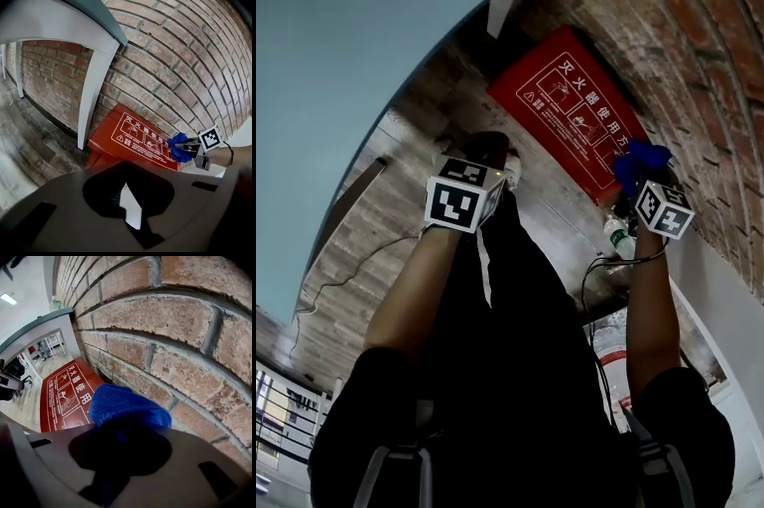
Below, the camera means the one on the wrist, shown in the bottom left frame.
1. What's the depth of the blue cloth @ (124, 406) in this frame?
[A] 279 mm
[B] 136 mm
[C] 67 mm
[C] 67 mm
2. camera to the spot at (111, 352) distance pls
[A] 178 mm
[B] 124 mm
[A] 178 mm
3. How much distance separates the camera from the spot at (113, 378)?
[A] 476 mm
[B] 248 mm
[B] 248 mm
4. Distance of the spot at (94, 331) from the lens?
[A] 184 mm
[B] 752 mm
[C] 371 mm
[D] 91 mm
[A] 184 mm
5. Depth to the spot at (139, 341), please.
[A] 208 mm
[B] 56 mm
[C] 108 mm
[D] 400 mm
[C] 108 mm
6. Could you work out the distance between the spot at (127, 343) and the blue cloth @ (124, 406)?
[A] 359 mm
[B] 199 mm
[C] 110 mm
[C] 110 mm
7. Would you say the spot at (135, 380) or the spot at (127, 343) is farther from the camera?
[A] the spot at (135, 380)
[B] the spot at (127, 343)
[A] the spot at (135, 380)
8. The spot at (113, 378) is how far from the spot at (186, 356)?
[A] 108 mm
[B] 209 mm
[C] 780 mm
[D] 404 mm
[B] 209 mm
